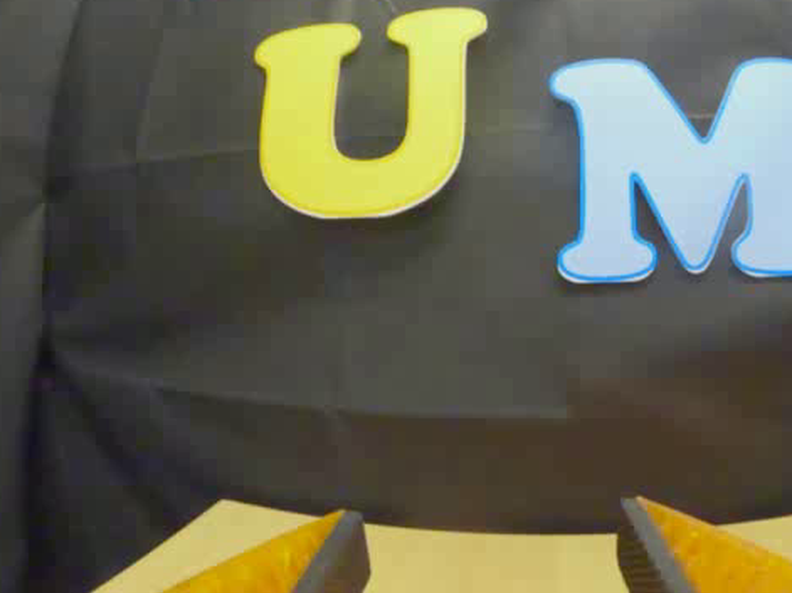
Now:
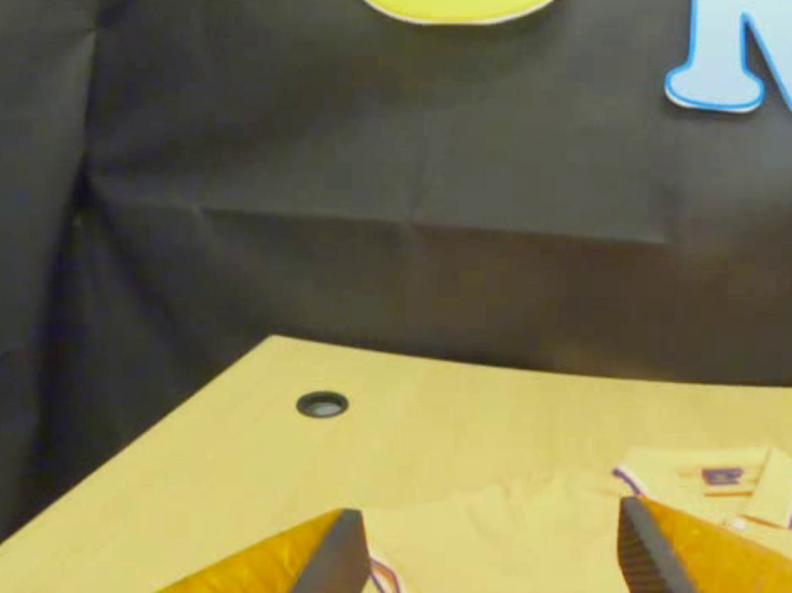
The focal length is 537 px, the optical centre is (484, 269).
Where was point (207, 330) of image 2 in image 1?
[170, 489]
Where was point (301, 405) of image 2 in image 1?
hidden
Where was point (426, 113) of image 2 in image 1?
[337, 303]
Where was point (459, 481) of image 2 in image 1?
out of view
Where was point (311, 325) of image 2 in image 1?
[260, 488]
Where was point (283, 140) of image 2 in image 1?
[216, 327]
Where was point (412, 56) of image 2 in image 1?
[325, 244]
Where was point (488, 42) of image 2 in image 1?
[390, 230]
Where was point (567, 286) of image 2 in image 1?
[482, 460]
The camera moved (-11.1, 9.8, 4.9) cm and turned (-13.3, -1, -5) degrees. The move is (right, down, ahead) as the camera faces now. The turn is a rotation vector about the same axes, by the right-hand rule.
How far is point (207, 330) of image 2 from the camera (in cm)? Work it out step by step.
In image 1: (170, 489)
Lens distortion: too large to triangulate
Depth by eye ≈ 78.3 cm
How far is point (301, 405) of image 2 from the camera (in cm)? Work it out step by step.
In image 1: hidden, so can't triangulate
Depth by eye ≈ 54.5 cm
